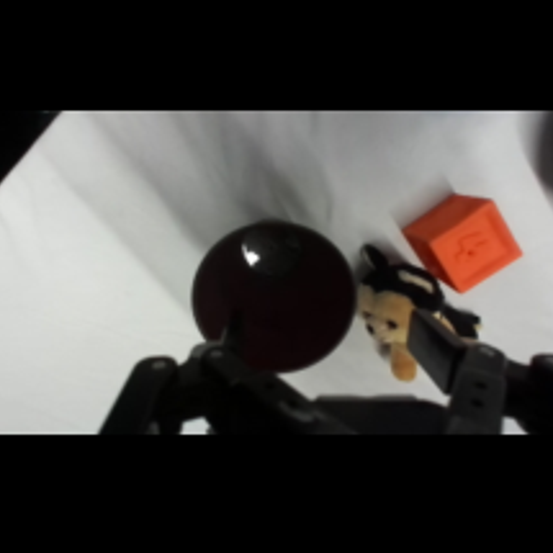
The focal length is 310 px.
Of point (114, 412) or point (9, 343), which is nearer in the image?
point (114, 412)

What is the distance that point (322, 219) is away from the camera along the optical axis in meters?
0.284

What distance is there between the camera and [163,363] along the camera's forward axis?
4.10 inches

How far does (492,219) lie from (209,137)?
23.4cm

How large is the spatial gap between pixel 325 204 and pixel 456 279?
4.89 inches

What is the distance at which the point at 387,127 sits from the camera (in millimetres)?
259

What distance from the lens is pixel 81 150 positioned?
0.874 ft

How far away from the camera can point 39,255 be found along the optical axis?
29.6cm

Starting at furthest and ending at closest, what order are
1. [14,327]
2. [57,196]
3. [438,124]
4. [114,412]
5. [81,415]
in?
[81,415] > [14,327] > [57,196] > [438,124] > [114,412]

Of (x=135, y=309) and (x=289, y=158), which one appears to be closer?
(x=289, y=158)

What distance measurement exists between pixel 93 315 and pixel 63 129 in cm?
17.3

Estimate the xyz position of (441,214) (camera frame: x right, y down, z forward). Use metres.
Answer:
(0.141, -0.053, 0.268)

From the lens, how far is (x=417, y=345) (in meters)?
0.149

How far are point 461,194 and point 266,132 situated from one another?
180mm

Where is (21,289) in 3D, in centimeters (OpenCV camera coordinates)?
(-25.4, 1.3, 30.7)

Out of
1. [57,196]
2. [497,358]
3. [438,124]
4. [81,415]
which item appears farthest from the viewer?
[81,415]

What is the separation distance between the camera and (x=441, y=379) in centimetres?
13.0

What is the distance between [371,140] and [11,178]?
319mm

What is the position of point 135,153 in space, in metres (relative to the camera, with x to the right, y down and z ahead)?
(-0.123, -0.107, 0.267)

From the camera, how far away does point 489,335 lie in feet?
1.045

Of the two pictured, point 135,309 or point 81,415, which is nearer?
point 135,309

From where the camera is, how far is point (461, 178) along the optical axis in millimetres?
272

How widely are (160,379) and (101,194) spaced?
0.796ft
